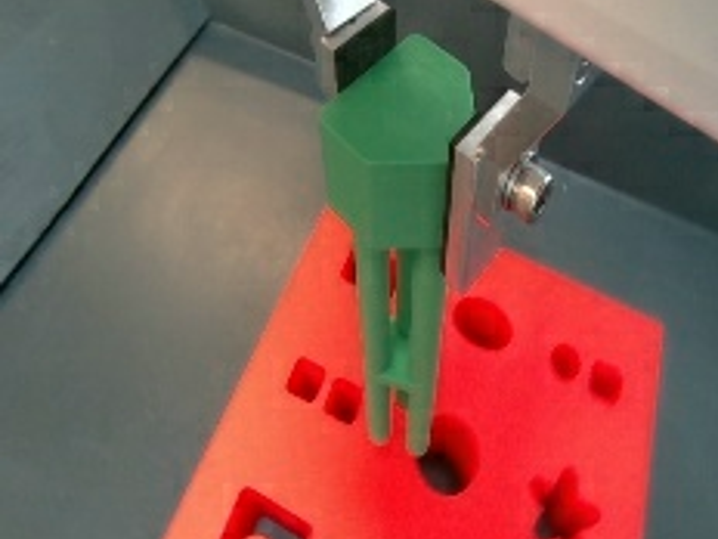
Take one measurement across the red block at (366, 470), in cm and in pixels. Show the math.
Actual size ≈ 23.3 cm
Edge pixels: (216, 438), (642, 529)
Size in the image = √((642 - 216)² + (529 - 438)²) = 436 px
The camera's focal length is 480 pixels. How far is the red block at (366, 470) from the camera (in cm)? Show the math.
Distance = focal length × actual size / size in the image = 480 × 23.3 / 436 = 25.7 cm
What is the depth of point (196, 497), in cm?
25.2
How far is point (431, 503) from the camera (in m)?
0.256
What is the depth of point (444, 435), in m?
0.293
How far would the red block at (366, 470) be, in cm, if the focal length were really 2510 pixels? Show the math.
Distance = focal length × actual size / size in the image = 2510 × 23.3 / 436 = 134.1 cm
